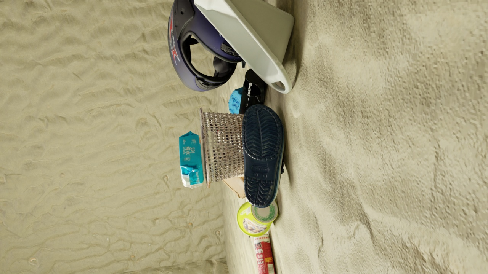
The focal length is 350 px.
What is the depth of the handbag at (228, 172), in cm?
136.6
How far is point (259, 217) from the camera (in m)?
0.963
